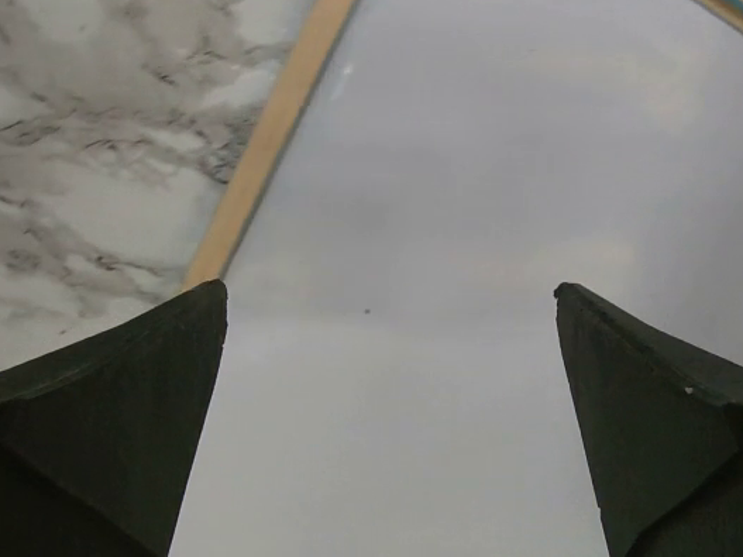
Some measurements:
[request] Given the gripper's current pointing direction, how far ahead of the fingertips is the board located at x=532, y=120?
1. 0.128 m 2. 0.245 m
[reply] 1.
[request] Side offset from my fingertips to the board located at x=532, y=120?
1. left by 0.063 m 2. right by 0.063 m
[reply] 2.
